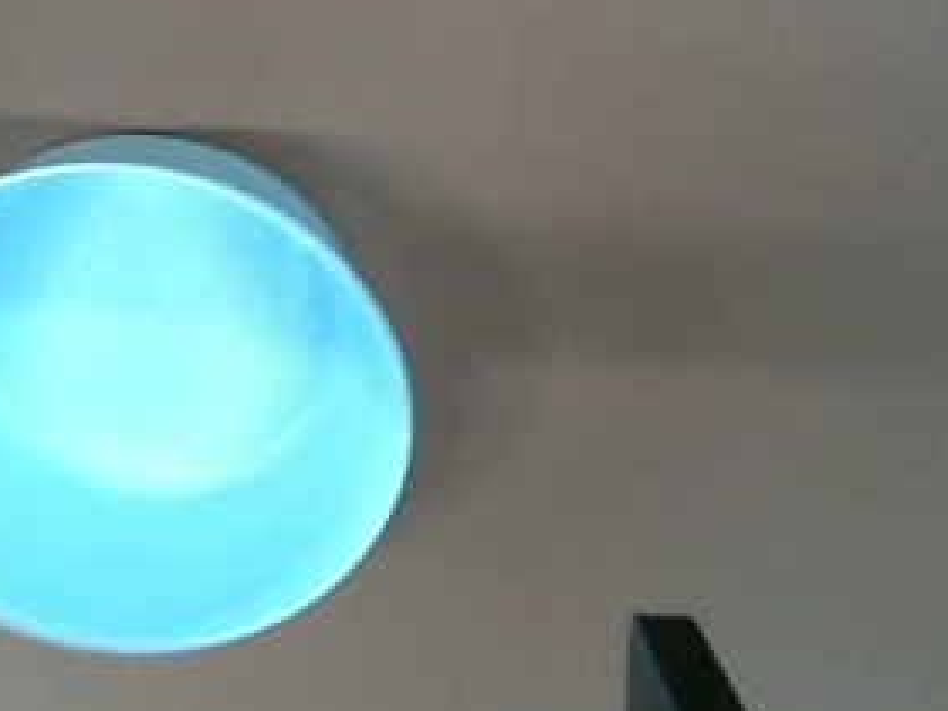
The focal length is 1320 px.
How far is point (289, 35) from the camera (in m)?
0.28
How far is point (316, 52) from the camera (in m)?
0.29
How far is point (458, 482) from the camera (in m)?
0.33
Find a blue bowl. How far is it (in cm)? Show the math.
Location: (120, 391)
Opposite edges: (5, 178), (235, 638)
Size in the image = sqrt((235 - 5)^2 + (638 - 178)^2) = 514 px
True size ≈ 11.6 cm
Distance from the camera = focal length * true size / size in the image = 1320 * 11.6 / 514 = 29.8 cm
